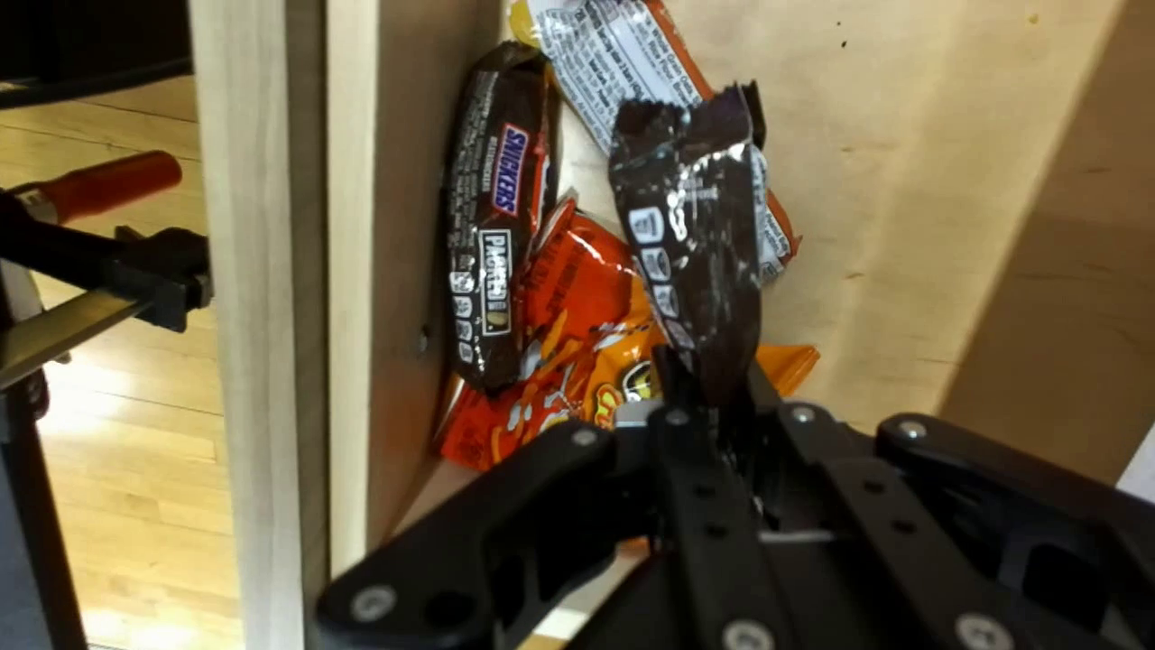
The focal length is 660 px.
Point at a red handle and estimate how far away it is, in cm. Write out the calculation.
Pixel: (117, 184)
Endpoints: (105, 162), (117, 206)
Size in the image = sqrt((117 - 105)^2 + (206 - 162)^2) = 46 px
Physical size ≈ 2.0 cm
Distance = focal length * physical size / size in the image = 660 * 2.0 / 46 = 28.7 cm
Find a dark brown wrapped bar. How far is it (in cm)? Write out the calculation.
Pixel: (689, 218)
Endpoints: (685, 107), (692, 372)
Size in the image = sqrt((692 - 685)^2 + (372 - 107)^2) = 265 px
Physical size ≈ 5.2 cm
Distance = focal length * physical size / size in the image = 660 * 5.2 / 265 = 13.0 cm
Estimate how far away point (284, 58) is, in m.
0.140
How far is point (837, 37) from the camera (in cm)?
21.7
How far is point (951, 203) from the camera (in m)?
0.235
